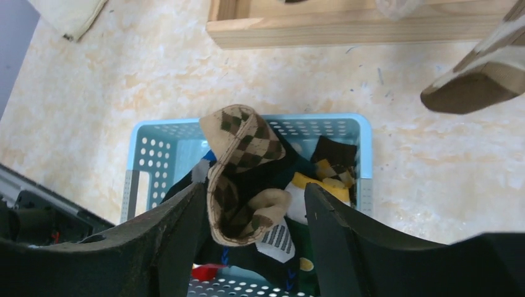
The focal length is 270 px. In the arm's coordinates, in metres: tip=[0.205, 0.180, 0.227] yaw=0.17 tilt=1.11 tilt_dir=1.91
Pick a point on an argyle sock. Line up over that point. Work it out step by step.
Argyle sock: at (332, 158)
Where the gripper would land: (294, 196)
Error right in the image ≈ 0.032 m
Error up in the image ≈ 0.049 m
Image right, in the arm's axes = (cos(yaw), sin(yaw)) = (cos(0.17), sin(0.17)) = (0.986, 0.169)
Image up, in the arm's axes = (-sin(yaw), cos(yaw)) = (-0.169, 0.986)
Move = error right * image right + error up * image up = 0.032 * (0.986, 0.169) + 0.049 * (-0.169, 0.986) = (0.023, 0.054) m
Target = tip + move = (0.205, 0.180) + (0.023, 0.054) = (0.228, 0.234) m
Distance to move = sqrt(0.023^2 + 0.054^2) = 0.059 m
Lined up to begin with (within 0.02 m)? 0.059 >= 0.02, so no
